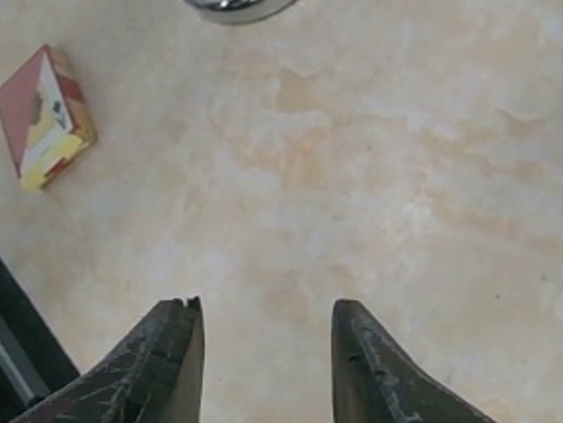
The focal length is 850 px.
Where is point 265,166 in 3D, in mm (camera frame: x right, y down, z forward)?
(-10, -29, 536)

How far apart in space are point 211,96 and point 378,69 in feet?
0.41

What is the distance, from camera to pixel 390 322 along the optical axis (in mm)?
468

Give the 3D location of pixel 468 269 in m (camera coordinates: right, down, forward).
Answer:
(0.100, 0.031, 0.449)

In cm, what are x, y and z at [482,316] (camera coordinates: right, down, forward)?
(10.5, 5.5, 44.0)

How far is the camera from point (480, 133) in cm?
46.4

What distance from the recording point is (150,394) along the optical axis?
3.87 inches

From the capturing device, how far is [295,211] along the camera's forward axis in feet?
1.70

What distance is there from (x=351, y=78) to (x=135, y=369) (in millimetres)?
428

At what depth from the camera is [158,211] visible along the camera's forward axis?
0.58m

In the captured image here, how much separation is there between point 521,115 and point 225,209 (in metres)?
0.20

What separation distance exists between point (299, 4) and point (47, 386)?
0.32m

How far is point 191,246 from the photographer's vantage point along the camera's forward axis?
0.55m

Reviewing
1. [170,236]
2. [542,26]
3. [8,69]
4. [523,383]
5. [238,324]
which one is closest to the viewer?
[523,383]

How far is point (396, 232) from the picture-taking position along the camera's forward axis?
478 millimetres

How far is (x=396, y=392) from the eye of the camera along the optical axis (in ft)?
0.32

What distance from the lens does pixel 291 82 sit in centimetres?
54.1

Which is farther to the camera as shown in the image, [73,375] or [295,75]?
[73,375]

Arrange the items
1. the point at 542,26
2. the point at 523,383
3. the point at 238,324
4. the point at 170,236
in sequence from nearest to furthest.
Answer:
the point at 523,383 → the point at 542,26 → the point at 238,324 → the point at 170,236

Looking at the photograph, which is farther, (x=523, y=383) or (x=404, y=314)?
(x=404, y=314)

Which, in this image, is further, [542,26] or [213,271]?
[213,271]

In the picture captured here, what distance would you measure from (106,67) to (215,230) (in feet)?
0.58

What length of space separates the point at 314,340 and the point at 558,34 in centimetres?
21.7
